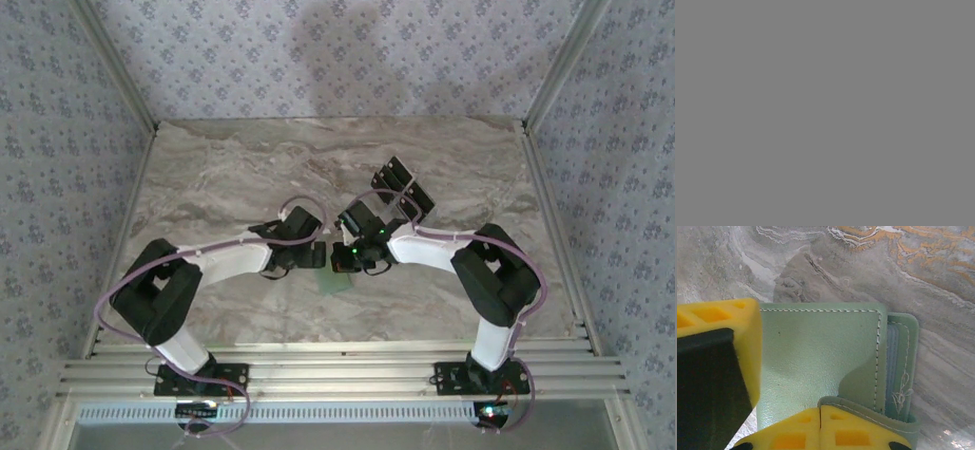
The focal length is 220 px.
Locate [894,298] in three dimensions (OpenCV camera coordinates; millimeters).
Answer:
(29, -16, 93)

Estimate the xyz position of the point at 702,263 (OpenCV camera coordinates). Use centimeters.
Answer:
(-8.3, -5.0, 14.2)

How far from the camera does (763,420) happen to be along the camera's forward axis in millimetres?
124

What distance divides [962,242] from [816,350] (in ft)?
0.234

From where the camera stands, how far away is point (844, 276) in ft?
0.329

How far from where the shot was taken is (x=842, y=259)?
0.326 feet

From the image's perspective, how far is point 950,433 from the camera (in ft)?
0.303

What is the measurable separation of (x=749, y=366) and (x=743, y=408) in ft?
0.056

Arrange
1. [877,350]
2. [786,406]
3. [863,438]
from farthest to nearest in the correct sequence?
[786,406] → [877,350] → [863,438]

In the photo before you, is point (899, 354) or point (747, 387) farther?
point (899, 354)

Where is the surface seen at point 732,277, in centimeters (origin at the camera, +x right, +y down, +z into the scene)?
(-5.7, -3.7, 13.2)

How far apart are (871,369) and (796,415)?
0.123 feet

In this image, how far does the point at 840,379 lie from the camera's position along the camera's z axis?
0.103m

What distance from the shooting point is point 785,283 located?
11.5cm

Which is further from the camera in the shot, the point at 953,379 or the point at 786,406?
the point at 786,406

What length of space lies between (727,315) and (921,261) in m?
0.074

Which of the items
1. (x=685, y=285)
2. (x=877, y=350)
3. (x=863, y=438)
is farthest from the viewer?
(x=685, y=285)

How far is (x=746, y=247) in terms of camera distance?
12.3 centimetres

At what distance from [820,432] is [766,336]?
6.1cm

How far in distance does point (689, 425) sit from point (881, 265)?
87 mm

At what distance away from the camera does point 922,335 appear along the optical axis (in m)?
0.090

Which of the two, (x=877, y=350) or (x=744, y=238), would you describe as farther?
(x=744, y=238)

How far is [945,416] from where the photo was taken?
0.092 meters
